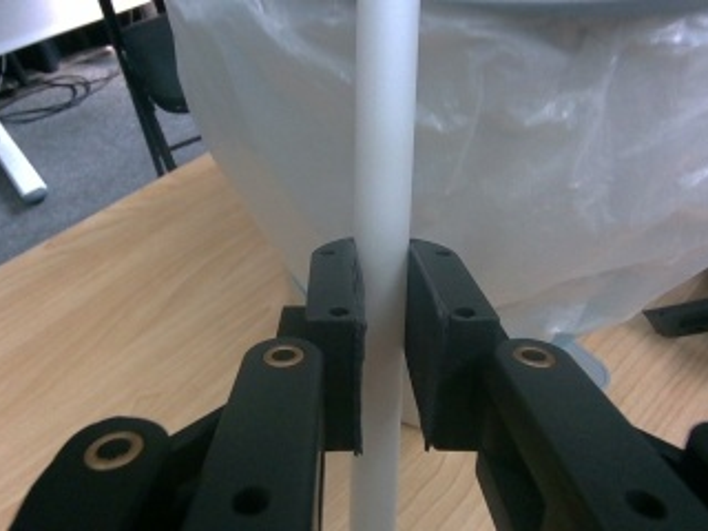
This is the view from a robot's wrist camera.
Report the depth value at the surface at [647, 87].

Around 101mm

How far from the white tube at [383, 209] is the surface at [306, 244]?

Around 65mm

Which is nearer in depth, the surface at [613, 109] or the surface at [32, 255]?

The surface at [613, 109]

Is it the surface at [386, 346] or the surface at [9, 465] that's closer to the camera?

The surface at [386, 346]

